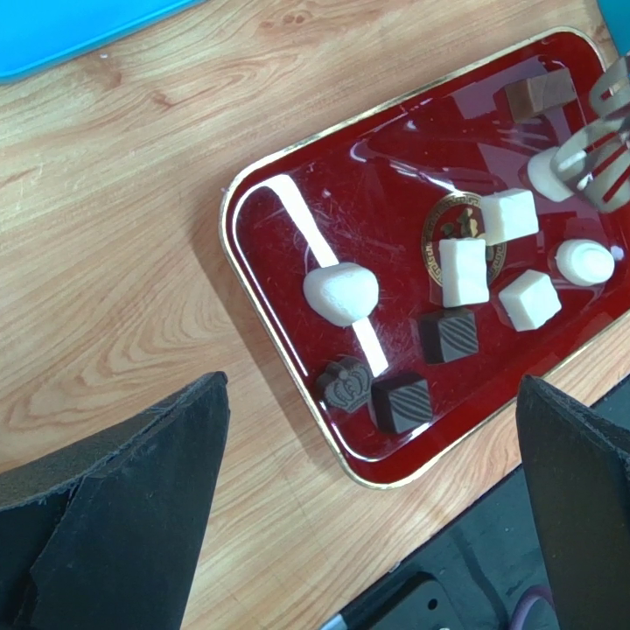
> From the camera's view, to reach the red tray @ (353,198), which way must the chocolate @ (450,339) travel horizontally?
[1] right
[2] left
[2]
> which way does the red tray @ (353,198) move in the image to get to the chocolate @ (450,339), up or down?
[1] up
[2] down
[2]
